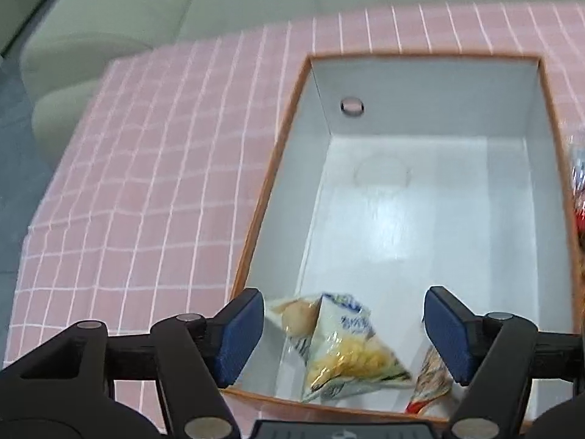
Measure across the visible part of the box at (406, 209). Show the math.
True size ≈ 26.2 cm
Edge pixels: (404, 54), (409, 367)
Apparent size = √((409 − 404)² + (367 − 54)²) = 313 px
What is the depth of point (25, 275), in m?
0.45
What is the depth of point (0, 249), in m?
1.03
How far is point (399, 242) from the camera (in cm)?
39.9
